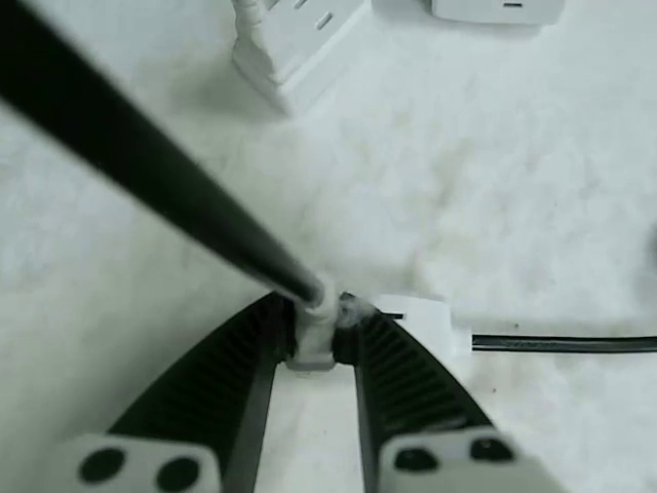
Q: From where the camera stands, is the white plug at pixel (313, 344) or pixel (74, 195) closer? Answer in a sentence.
A: The white plug at pixel (313, 344) is nearer.
Q: From where the camera stands, is pixel (156, 28) or the white outlet socket at pixel (299, 35) closer? Answer in a sentence.
A: The white outlet socket at pixel (299, 35) is nearer.
Q: From where the camera stands, is pixel (126, 387) or pixel (134, 69) closer? Answer in a sentence.
A: Pixel (126, 387) is nearer.
Q: What's the distance from my viewpoint to pixel (426, 287)? Tell me briefly.
A: Estimated at 16.5 cm.
Q: Camera-to-pixel (518, 227) range? Answer in a sentence.
A: That's 16.9 cm.
